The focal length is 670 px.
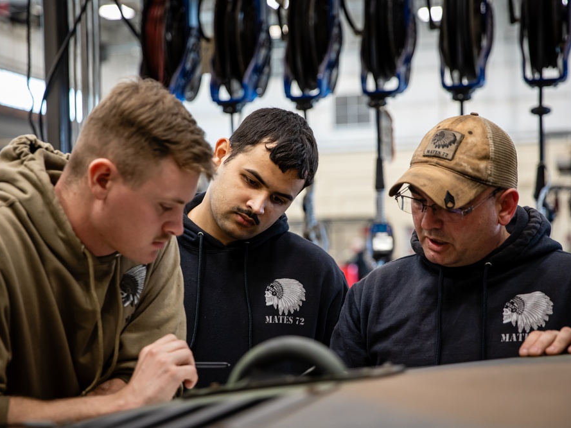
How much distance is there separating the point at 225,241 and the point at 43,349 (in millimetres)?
838

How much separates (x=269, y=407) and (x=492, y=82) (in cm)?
1077

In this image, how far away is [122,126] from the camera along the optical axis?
1.34 metres

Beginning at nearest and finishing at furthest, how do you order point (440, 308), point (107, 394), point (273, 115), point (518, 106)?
point (107, 394) < point (440, 308) < point (273, 115) < point (518, 106)

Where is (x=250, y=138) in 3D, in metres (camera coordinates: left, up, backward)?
(0.11, 0.23, -2.03)

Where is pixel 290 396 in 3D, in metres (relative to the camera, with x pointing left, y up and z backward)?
(-0.01, -0.24, -0.87)

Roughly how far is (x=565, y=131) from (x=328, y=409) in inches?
397

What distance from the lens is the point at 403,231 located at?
36.8ft

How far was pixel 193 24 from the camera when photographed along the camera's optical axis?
9.61 ft

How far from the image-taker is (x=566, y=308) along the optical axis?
1672 millimetres

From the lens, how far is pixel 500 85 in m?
10.7

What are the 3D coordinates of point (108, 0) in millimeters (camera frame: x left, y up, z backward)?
(2091, 2524, -7926)

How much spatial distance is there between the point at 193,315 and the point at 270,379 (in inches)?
41.9

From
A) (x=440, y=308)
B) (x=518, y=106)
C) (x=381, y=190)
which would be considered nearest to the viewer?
(x=440, y=308)

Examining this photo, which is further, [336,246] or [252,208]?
[336,246]

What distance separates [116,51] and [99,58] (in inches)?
363

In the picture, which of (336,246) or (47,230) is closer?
(47,230)

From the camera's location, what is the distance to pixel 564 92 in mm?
10351

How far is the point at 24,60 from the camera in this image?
35.0ft

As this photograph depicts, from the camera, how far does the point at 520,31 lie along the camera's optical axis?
8.41ft

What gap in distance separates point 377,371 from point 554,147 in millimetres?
10352

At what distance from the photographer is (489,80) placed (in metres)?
10.8

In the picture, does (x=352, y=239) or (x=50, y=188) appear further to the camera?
(x=352, y=239)
